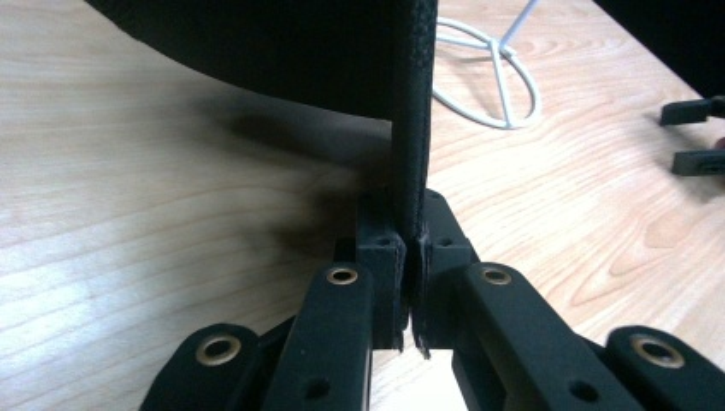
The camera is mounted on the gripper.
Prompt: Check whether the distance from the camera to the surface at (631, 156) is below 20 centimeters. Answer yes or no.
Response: no

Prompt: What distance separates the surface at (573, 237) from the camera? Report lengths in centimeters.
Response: 24.0 centimeters

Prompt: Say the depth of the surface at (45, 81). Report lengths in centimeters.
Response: 16.7 centimeters

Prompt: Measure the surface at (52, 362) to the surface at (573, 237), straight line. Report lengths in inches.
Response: 10.5 inches

